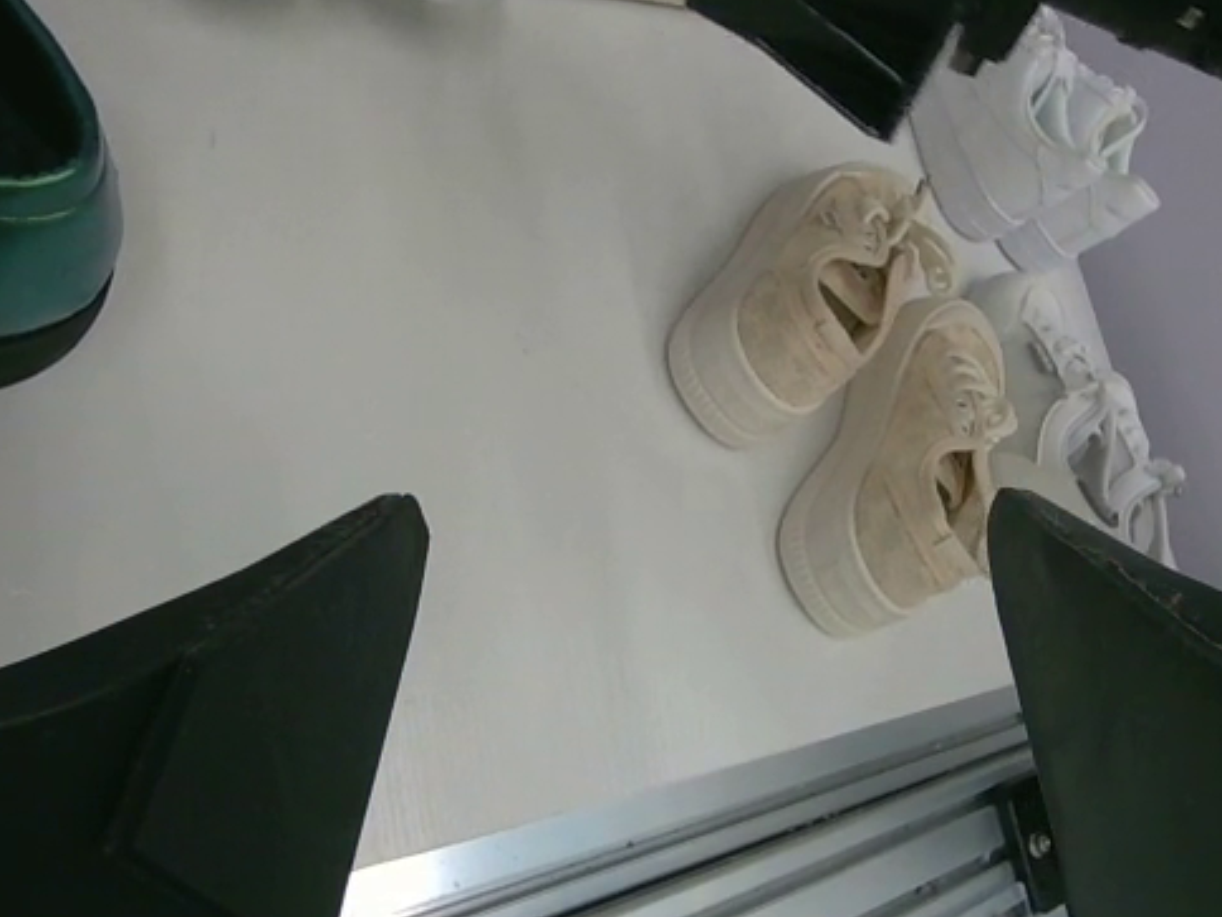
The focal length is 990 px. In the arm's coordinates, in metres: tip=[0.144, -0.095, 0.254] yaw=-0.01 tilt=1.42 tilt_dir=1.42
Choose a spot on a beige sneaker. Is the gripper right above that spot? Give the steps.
Beige sneaker: at (882, 529)
Going straight down, the gripper lands at: (209, 725)
Gap right in the image ≈ 0.274 m
Gap up in the image ≈ 0.117 m
Image right, in the arm's axes = (cos(yaw), sin(yaw)) = (cos(-0.01), sin(-0.01)) = (1.000, -0.010)
Image up, in the arm's axes = (-sin(yaw), cos(yaw)) = (0.010, 1.000)
Move = gap right × image right + gap up × image up = 0.274 × (1.000, -0.010) + 0.117 × (0.010, 1.000) = (0.275, 0.114) m
Target = tip + move = (0.144, -0.095) + (0.275, 0.114) = (0.419, 0.019) m
Length of the move = √(0.275² + 0.114²) = 0.298 m
Lined up (within 0.02 m)? 0.298 ≥ 0.02, so no
